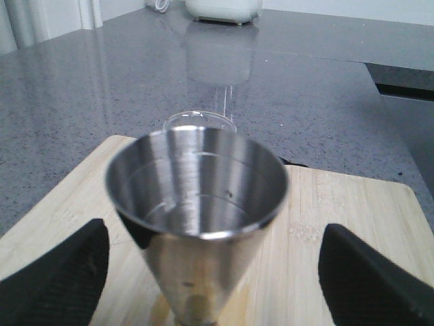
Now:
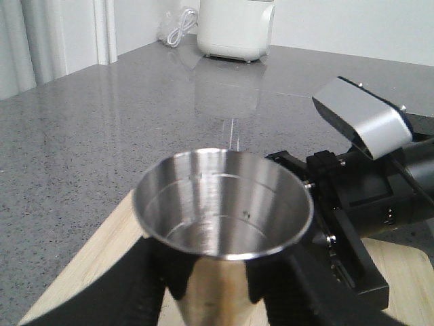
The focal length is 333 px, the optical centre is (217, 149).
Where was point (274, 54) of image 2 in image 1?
[266, 17]
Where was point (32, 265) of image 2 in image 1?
[3, 209]
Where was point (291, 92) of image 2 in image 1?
[282, 51]
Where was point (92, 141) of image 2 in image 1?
[72, 98]
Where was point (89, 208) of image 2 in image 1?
[66, 157]
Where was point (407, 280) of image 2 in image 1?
[390, 211]
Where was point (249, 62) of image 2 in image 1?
[241, 24]
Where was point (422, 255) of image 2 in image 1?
[407, 190]
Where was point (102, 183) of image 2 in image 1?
[80, 135]
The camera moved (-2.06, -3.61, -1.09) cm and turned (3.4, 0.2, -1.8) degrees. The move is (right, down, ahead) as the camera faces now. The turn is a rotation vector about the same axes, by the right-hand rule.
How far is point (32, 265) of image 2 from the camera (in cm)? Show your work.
Same point in image 1: (3, 209)
Lens distortion: small
Corrected for the turn = (3, 209) rotated by (-3.4, -0.2, 1.8) degrees = (-3, 223)
Disparity in y = 223 - 265 = -42 px
Pixels from centre = 223 - 149 = 74 px
Depth = (focal length × move down - pixels from centre × move ahead) / disparity = (333 × (-3.61) - 74 × (-1.09)) / (-42) = (-1202.13 - (-80.66)) / (-42) = -1121.47 / (-42) = 26.7 cm
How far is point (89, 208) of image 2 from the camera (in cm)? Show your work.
Same point in image 1: (66, 157)
Lens distortion: small
Corrected for the turn = (66, 157) rotated by (-3.4, -0.2, 1.8) degrees = (64, 172)
Disparity in y = 172 - 208 = -36 px
Pixels from centre = 172 - 149 = 23 px
Depth = (focal length × move down - pixels from centre × move ahead) / disparity = (333 × (-3.61) - 23 × (-1.09)) / (-36) = (-1202.13 - (-25.07)) / (-36) = -1177.06 / (-36) = 32.7 cm
